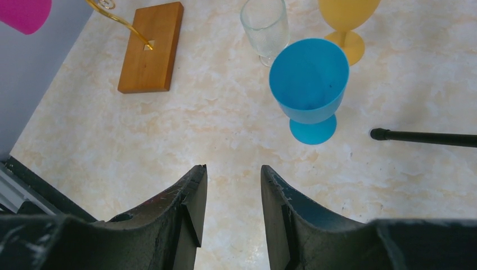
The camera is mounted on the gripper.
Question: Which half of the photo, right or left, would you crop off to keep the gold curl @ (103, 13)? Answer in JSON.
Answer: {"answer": "right"}

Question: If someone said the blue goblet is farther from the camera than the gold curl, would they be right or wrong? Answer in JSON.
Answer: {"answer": "wrong"}

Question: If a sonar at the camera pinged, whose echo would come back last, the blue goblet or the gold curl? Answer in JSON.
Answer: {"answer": "the gold curl"}

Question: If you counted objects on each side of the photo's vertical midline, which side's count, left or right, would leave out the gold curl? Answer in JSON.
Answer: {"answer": "right"}

